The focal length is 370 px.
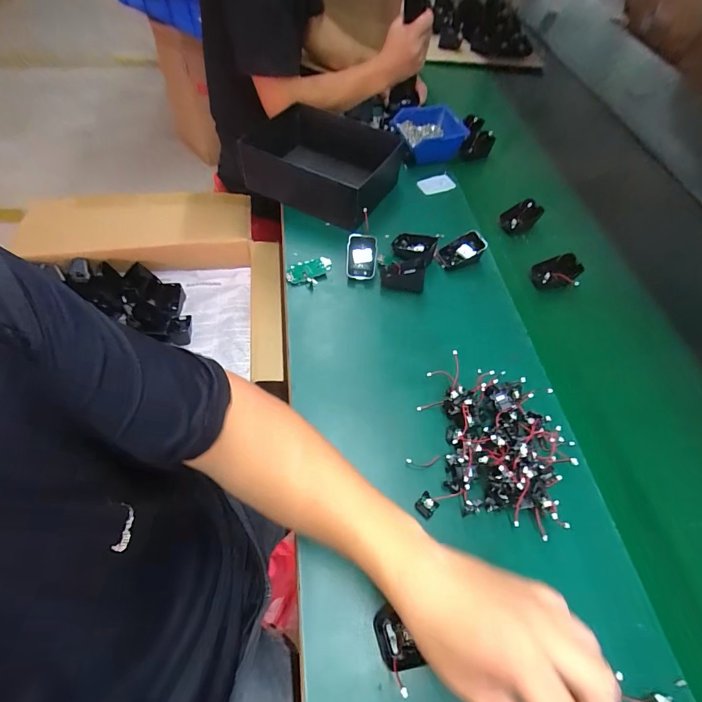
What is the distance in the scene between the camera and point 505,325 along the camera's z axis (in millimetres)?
547

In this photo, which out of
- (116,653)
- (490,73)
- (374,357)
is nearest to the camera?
(116,653)

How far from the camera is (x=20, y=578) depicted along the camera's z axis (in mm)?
193

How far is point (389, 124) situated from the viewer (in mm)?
752

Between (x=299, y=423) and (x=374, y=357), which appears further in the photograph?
(x=374, y=357)

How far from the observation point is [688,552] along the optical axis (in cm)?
43.4

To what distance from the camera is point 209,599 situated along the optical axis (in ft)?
1.211

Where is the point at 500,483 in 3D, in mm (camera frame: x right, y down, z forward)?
(161, 143, 400)

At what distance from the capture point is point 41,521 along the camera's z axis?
0.203 metres

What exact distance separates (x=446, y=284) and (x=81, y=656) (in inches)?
22.13

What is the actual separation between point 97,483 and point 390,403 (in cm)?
32.0

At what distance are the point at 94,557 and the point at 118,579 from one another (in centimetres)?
4.3

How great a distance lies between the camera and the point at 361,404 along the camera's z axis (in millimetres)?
483

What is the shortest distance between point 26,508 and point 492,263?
60.5 cm

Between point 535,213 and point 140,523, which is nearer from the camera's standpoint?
point 140,523

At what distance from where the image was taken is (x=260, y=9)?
500 mm

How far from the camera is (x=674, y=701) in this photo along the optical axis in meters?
0.326

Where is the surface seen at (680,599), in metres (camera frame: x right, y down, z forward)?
(0.373, 0.281, 0.421)

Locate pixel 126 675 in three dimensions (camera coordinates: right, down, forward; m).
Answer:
(-0.162, 0.234, 0.266)

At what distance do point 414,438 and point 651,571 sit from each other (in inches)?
12.63

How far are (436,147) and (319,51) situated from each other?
37.5 centimetres

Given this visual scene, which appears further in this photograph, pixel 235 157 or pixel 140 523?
pixel 235 157

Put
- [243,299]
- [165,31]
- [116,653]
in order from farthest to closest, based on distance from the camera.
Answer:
[165,31] > [243,299] > [116,653]
